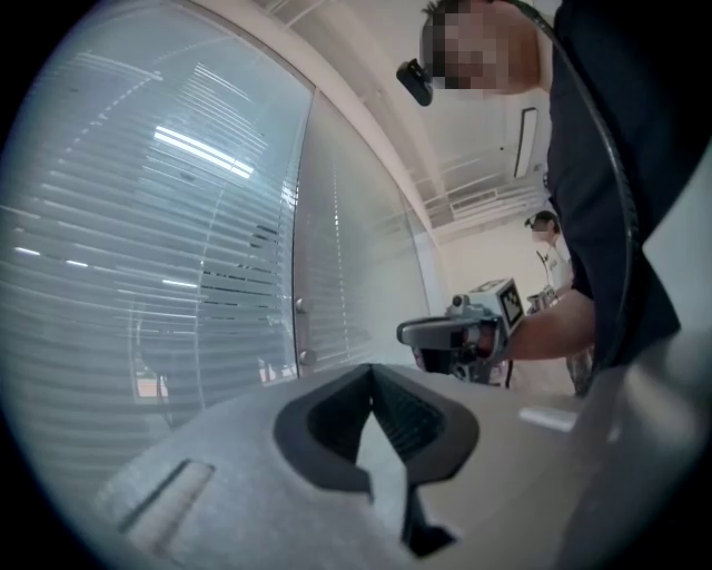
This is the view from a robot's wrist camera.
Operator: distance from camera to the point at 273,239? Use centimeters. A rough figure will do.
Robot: 30 centimeters.
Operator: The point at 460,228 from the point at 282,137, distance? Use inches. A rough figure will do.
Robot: 118 inches.
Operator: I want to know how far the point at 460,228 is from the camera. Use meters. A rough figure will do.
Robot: 2.62 meters.
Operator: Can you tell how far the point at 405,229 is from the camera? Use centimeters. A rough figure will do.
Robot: 113 centimeters.
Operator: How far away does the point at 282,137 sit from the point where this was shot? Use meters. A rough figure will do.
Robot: 0.36 meters.
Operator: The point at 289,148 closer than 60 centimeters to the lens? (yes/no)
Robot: Yes.
